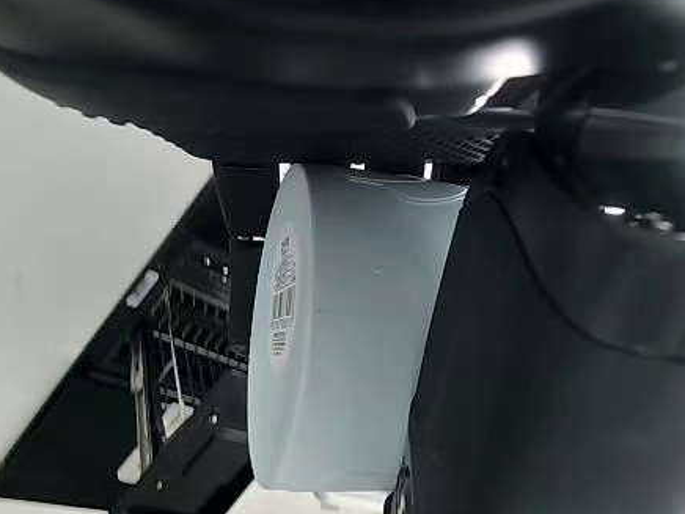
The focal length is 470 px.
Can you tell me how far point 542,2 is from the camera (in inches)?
1.84

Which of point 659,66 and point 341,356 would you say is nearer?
point 659,66

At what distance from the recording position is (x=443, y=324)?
7.8 cm

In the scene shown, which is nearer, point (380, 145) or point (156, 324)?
point (380, 145)

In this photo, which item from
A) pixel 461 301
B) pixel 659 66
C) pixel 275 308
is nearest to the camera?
pixel 659 66

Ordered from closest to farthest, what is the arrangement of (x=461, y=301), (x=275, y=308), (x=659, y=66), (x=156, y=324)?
1. (x=659, y=66)
2. (x=461, y=301)
3. (x=275, y=308)
4. (x=156, y=324)

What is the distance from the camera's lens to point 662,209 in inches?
2.11

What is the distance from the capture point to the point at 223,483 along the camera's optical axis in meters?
0.53

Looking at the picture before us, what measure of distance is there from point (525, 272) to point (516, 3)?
3.2 centimetres

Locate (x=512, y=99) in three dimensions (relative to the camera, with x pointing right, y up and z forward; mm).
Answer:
(23, 21, 63)

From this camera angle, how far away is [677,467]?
63mm

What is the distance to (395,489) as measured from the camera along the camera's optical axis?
91mm

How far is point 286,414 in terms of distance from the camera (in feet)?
0.29

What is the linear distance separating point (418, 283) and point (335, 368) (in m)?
0.02

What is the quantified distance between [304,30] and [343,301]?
0.05 meters

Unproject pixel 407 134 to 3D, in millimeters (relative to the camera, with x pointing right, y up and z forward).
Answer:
(12, 23, 86)

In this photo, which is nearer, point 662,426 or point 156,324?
point 662,426

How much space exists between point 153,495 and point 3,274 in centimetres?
29.9

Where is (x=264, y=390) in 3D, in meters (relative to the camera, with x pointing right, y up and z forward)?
(-0.018, -0.030, 0.111)

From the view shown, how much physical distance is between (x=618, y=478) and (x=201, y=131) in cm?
7.9

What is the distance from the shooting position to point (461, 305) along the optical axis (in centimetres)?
7.4

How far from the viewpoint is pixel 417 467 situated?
85 millimetres

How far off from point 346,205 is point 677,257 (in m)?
0.06
